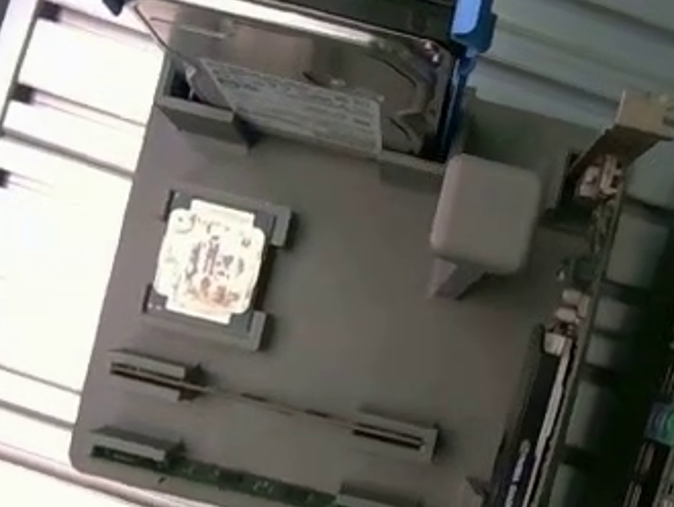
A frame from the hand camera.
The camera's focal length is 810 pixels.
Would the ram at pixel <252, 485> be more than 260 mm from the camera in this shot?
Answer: yep
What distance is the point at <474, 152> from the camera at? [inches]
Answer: approx. 14.4 in
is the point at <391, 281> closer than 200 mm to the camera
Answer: nope
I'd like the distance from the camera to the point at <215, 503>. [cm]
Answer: approx. 35.4 cm
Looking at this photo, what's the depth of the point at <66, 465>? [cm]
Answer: approx. 37.4 cm
